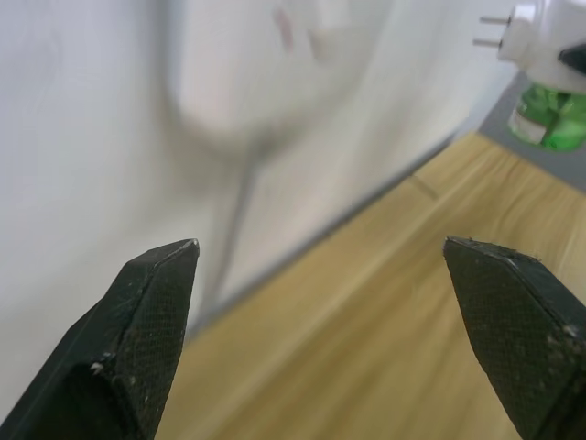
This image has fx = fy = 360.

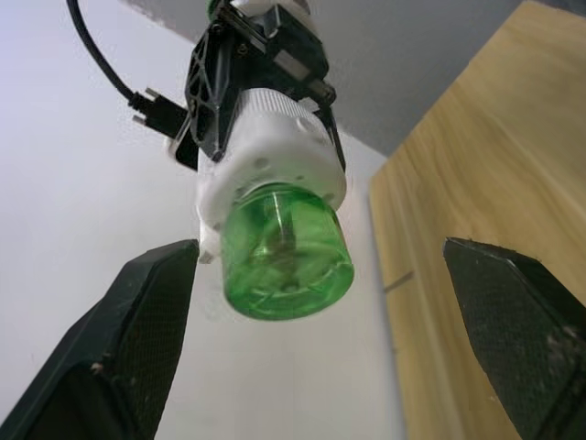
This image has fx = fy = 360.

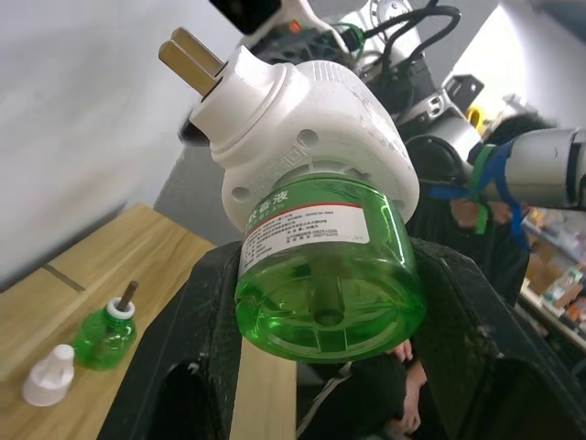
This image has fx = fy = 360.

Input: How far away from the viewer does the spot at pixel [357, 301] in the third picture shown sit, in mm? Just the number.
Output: 77
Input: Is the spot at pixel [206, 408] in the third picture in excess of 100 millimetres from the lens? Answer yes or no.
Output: no
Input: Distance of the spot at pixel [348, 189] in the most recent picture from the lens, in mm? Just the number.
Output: 83
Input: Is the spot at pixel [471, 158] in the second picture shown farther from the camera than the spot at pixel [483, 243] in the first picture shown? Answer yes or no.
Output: yes
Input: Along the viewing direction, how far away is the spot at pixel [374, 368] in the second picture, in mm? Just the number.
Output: 355
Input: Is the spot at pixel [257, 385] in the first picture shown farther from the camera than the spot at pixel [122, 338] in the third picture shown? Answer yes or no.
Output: no
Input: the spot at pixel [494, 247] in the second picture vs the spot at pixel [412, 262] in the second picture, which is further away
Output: spot at pixel [412, 262] in the second picture
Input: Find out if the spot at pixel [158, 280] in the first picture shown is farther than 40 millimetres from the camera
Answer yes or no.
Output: yes
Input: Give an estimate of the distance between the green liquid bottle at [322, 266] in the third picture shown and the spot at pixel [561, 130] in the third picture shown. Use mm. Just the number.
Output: 297
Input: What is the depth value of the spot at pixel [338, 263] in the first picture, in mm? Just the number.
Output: 326
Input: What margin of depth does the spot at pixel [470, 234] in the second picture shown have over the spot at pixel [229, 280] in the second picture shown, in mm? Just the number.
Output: 208
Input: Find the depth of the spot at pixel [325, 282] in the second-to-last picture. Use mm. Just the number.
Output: 124
